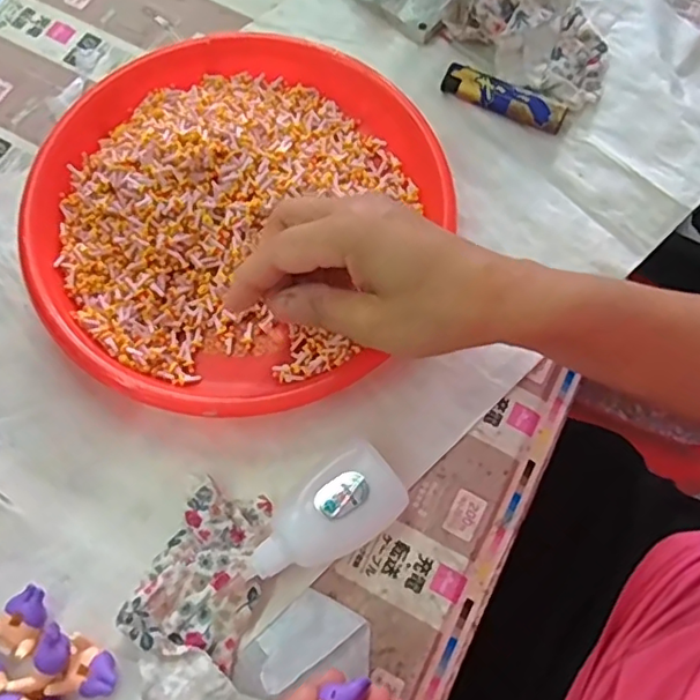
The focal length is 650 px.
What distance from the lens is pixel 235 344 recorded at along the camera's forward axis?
366 mm

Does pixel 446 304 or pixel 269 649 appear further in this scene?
pixel 269 649

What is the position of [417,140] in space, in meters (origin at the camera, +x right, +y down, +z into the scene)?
(0.040, -0.125, 0.390)

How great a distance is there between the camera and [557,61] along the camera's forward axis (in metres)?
0.42

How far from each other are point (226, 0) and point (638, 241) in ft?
1.04

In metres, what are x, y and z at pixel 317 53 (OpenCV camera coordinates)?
(-0.020, -0.182, 0.402)

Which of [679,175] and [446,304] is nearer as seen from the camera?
[446,304]

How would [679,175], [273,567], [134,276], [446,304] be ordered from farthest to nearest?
[679,175], [134,276], [273,567], [446,304]

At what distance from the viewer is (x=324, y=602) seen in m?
0.32

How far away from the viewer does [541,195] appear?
40.4cm

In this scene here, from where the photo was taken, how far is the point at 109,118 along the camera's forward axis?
400 millimetres

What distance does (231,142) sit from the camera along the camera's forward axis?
0.37 meters

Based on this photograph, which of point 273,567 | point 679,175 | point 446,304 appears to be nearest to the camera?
point 446,304

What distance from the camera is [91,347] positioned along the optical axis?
13.49 inches

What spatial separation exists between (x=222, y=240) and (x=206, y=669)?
0.22 meters

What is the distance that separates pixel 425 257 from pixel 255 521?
16.1cm

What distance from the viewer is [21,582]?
321 millimetres

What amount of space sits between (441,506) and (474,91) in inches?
10.20

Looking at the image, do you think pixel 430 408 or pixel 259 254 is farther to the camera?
pixel 430 408

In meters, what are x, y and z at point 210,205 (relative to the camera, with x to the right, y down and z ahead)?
(-0.077, -0.081, 0.364)

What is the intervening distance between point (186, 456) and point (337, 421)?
0.08 metres

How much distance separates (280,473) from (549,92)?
29.1 centimetres

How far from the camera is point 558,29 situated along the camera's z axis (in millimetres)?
420
